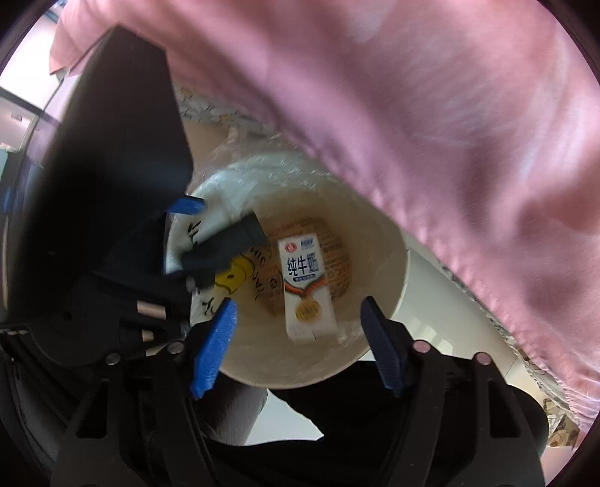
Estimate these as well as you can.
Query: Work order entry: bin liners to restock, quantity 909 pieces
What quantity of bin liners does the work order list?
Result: 909 pieces
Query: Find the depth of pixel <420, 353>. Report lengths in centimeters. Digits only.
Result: 6.8
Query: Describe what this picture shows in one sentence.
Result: A wrist or hand-held camera with black gripper jaws with blue parts looks down into a plastic-lined bin holding a carton and a round brown item, with pink fabric hanging beside it.
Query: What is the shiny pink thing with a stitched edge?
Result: A piece of pink fabric
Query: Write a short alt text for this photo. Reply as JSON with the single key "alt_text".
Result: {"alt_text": "View from above of a gripper over a lined bin with a milk carton inside, next to pink cloth"}
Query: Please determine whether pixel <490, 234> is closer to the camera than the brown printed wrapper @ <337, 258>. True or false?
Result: true
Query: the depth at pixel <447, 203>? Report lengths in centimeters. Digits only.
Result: 7.5
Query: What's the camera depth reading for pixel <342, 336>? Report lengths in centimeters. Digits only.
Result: 22.5
